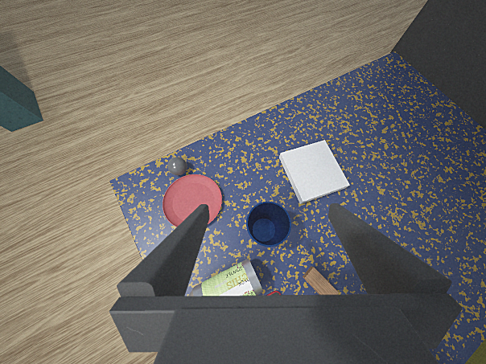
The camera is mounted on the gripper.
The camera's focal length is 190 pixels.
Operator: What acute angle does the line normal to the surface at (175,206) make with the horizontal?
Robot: 88 degrees.
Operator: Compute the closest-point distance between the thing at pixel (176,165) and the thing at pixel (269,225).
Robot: 0.194 m.
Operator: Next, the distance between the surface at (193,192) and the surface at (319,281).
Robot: 0.336 m.
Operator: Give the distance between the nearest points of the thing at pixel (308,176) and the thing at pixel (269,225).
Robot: 0.076 m.
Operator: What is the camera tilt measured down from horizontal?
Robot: 68 degrees.
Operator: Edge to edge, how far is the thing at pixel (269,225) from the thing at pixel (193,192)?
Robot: 0.077 m.
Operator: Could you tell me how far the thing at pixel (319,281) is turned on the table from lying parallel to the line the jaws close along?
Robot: 46 degrees.
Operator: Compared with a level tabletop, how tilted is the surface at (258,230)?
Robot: 0 degrees.
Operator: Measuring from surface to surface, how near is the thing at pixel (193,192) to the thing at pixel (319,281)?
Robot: 0.225 m.
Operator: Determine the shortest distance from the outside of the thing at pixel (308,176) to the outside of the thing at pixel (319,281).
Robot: 0.139 m.
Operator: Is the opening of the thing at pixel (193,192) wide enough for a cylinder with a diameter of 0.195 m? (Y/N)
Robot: N.
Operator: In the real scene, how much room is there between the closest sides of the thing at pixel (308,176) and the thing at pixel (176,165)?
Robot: 0.229 m.
